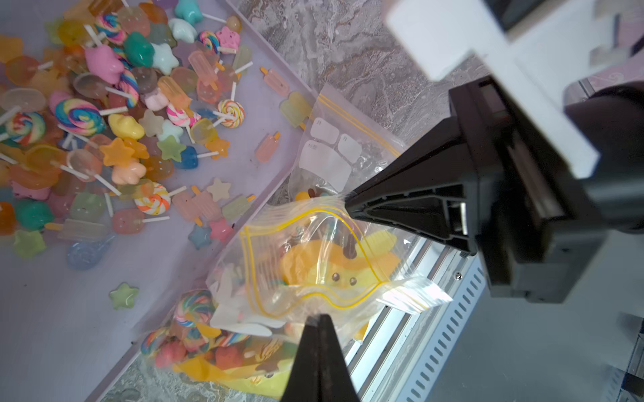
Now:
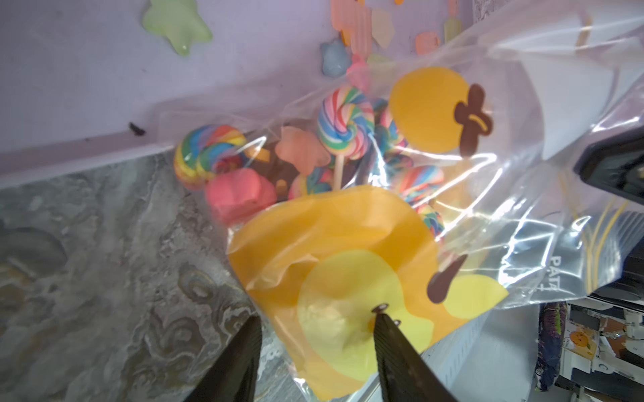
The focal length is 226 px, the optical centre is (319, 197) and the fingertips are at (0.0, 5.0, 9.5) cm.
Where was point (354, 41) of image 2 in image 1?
[206, 216]
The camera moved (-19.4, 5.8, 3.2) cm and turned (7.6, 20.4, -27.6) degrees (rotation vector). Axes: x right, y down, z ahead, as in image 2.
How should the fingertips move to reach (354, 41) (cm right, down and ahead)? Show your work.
In image 1: (206, 216)
Lens distortion: small
Corrected for the turn = (206, 216) rotated by (-7.6, -20.4, 27.6) degrees = (77, 161)
Parallax in x = 77 - 354 = -277 px
Pixels from centre = 77 - 319 = -242 px
Depth = (focal length * move right - pixels from centre * move ahead) / parallax = (226 * (-19.4) - (-242) * 3.2) / (-277) = (-4384.4 - (-774.4)) / (-277) = -3610 / (-277) = 13.0 cm
Right of the camera ~ 2.0 cm
Down from the camera ~ -8.4 cm
Offset = (right, down, depth) - fingertips = (2.0, -8.4, 13.0) - (0.0, 5.0, 9.5) = (2.0, -13.4, 3.5) cm
Between the fingers? no
